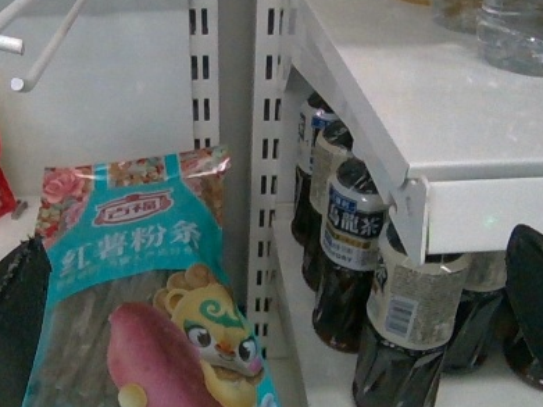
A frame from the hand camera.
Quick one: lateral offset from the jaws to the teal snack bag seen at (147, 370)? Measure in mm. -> From here, 58 millimetres to the left.
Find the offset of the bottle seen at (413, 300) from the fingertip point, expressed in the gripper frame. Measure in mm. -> Looks like 114 millimetres to the right, 203 millimetres down and 180 millimetres forward.
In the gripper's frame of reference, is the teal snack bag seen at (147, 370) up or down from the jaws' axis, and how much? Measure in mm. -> Estimate: 246 millimetres down.
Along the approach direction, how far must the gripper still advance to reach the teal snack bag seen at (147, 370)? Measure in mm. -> Around 162 millimetres forward.
